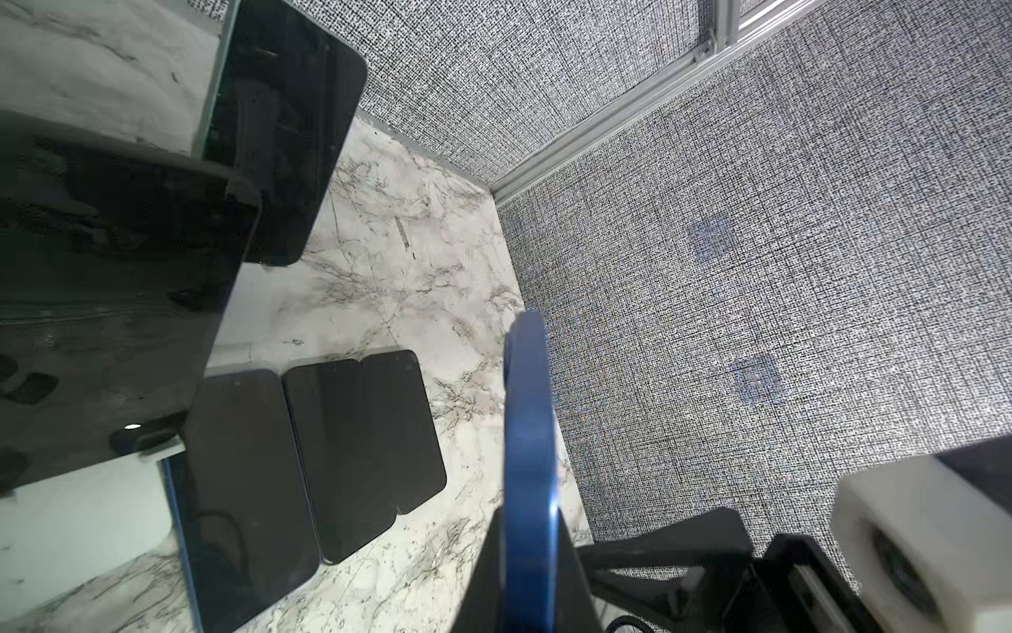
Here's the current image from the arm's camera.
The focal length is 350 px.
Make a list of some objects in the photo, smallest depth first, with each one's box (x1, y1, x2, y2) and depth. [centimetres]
black smartphone: [192, 0, 367, 266], 19.9 cm
black smartphone: [162, 370, 319, 633], 23.1 cm

